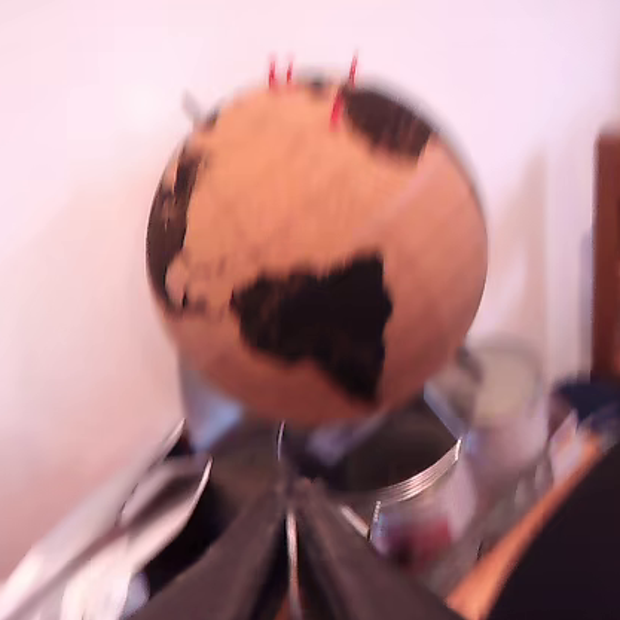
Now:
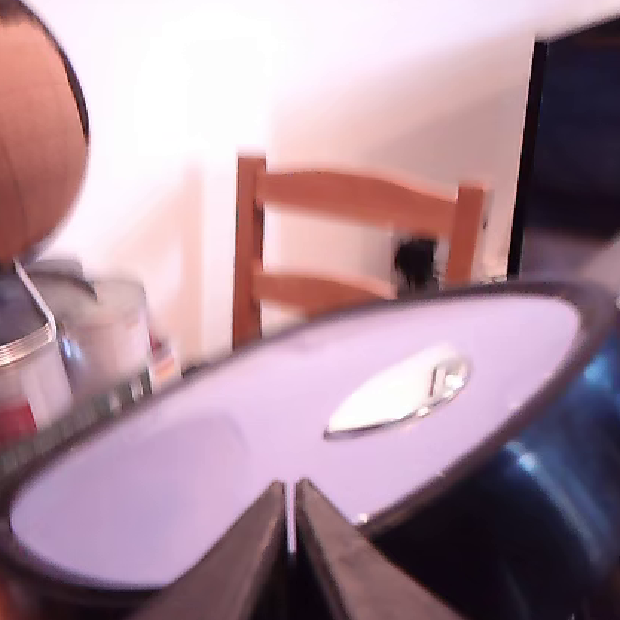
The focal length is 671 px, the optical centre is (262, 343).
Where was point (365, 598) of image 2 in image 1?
on the gripper
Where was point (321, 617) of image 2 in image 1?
on the gripper
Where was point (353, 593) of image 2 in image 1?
on the gripper
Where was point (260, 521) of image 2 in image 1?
on the gripper
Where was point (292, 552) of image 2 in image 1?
on the gripper
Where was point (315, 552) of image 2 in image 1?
on the gripper
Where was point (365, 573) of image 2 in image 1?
on the gripper
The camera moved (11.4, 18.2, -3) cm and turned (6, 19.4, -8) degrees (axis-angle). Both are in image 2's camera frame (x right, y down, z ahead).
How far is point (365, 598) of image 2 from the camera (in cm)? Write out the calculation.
Match in image 1: it moves with the camera, so can't triangulate
Estimated depth: about 8.6 cm
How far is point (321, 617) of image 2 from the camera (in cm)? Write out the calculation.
Match in image 1: it moves with the camera, so can't triangulate
Estimated depth: about 9.8 cm
